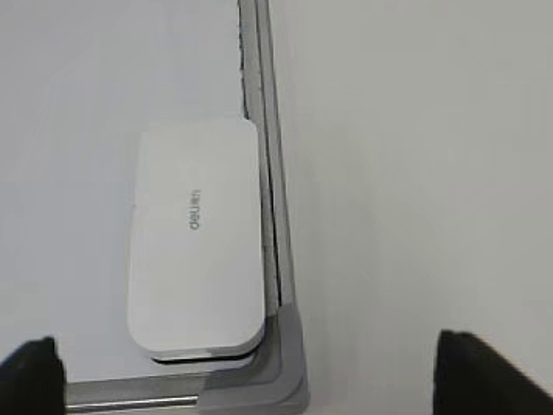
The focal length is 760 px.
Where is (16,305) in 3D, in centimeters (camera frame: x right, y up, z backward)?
(-12.6, -4.7, -36.6)

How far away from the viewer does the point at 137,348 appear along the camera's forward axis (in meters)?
0.348

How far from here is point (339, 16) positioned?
1.557 feet

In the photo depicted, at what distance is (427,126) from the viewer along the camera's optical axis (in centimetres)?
42.2

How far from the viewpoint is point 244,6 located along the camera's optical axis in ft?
1.566

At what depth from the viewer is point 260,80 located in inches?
17.33

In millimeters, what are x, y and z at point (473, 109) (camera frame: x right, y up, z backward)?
(108, 54, -427)

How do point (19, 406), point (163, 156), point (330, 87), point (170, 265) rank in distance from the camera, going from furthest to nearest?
point (330, 87) > point (163, 156) > point (170, 265) > point (19, 406)

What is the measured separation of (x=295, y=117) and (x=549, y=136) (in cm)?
13.6

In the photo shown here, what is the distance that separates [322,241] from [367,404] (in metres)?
0.086

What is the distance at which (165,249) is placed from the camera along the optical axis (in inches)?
13.74

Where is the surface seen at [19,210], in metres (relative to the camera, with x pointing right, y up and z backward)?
(-0.135, -0.002, -0.398)

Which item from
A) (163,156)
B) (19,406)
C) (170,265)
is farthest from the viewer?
(163,156)

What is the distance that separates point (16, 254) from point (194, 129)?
11.1cm

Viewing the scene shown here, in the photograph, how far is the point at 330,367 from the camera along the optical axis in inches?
13.59

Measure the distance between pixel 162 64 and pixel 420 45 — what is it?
153mm

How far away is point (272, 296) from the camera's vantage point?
35.5 cm

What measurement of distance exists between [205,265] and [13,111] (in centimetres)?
17.5

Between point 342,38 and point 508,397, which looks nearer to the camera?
point 508,397

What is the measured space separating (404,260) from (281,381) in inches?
3.60

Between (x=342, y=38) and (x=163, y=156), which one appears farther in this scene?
(x=342, y=38)

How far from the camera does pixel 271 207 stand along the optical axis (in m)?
0.386

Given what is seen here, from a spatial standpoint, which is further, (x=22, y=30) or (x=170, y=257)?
(x=22, y=30)
